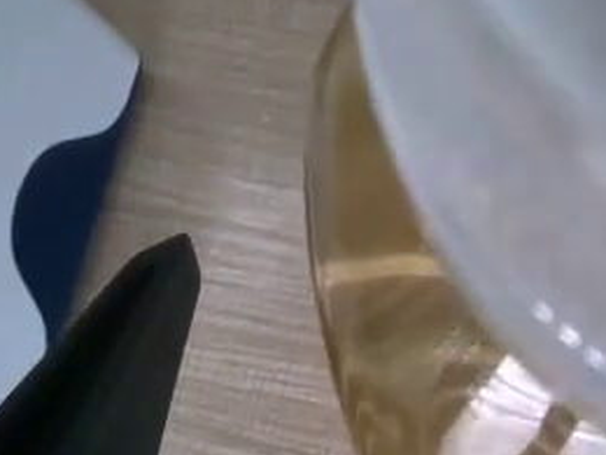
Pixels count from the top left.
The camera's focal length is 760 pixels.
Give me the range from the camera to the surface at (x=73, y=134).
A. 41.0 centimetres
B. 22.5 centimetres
B
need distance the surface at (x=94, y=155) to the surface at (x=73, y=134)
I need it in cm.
0.9 centimetres.
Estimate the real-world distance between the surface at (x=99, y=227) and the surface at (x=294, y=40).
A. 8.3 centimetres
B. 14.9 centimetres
A
